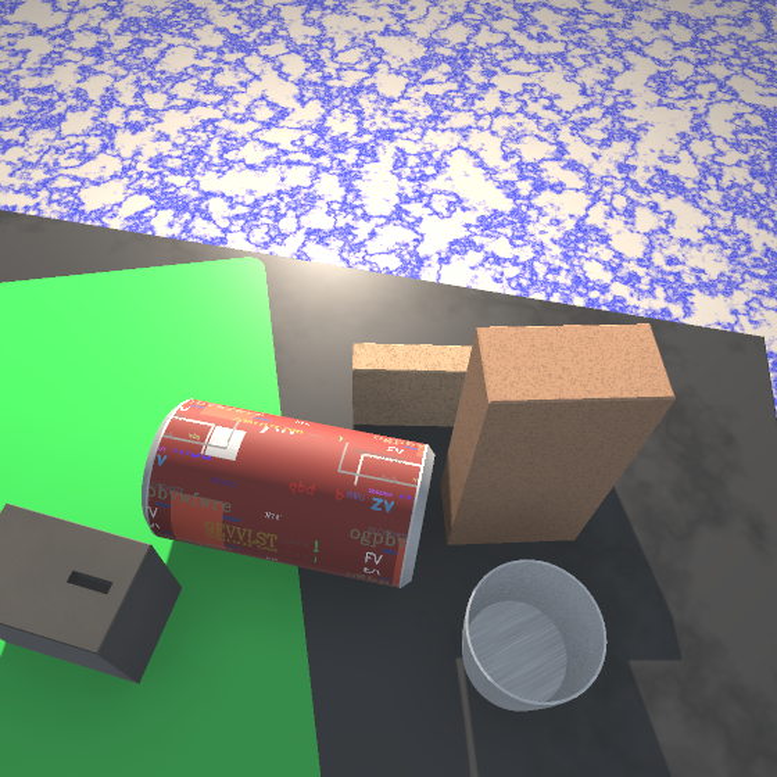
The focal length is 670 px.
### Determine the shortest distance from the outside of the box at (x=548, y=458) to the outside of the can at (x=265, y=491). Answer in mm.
7mm

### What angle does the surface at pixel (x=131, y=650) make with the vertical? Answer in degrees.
0 deg

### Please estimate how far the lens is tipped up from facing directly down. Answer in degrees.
34 deg

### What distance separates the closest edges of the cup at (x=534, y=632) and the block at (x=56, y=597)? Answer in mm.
130mm

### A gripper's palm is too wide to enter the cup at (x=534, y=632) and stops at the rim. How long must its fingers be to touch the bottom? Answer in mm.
42mm

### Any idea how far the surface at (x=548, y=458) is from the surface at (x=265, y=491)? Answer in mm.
117mm

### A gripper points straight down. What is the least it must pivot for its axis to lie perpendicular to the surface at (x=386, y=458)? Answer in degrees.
17 deg

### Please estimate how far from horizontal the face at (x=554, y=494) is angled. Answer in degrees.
90 deg

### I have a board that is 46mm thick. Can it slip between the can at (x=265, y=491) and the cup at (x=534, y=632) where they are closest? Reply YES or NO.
NO

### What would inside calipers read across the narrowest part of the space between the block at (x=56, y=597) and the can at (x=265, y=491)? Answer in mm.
12mm

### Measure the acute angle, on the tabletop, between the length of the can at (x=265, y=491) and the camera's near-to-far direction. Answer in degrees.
82 deg

